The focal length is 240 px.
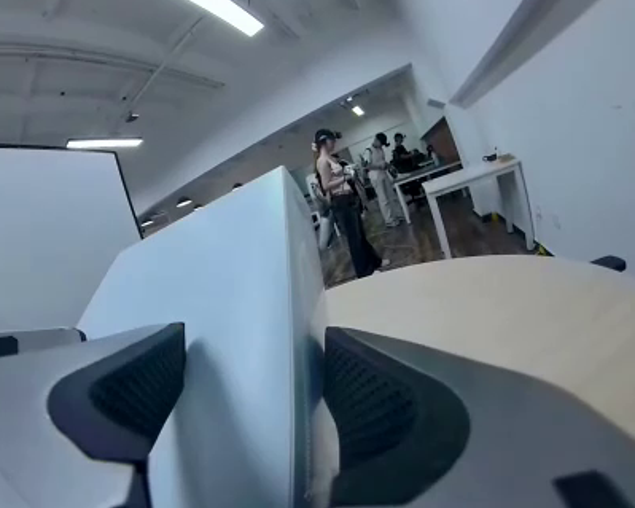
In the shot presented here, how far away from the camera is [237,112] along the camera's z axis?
10.809ft

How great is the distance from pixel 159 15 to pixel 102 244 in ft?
8.194

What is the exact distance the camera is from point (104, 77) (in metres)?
1.752

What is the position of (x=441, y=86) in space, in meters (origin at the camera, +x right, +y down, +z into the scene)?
(1.521, -1.793, 2.317)

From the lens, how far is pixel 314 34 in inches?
99.65

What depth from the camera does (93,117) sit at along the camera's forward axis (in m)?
2.342

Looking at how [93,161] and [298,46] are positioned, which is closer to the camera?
[93,161]

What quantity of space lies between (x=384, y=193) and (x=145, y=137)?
198.55 inches

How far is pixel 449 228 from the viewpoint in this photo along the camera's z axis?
10.187 feet

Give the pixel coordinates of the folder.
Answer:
[228, 292]

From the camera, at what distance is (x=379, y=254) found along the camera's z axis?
3154mm

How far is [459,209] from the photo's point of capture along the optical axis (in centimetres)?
365.6

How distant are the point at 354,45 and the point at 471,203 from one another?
114.18 inches

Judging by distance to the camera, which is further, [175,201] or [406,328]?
[175,201]

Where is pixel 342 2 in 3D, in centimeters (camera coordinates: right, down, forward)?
(56.1, -314.8, 216.7)

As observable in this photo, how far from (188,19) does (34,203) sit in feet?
8.583

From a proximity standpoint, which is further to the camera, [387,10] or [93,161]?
[387,10]

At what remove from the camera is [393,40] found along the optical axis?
2.320 meters
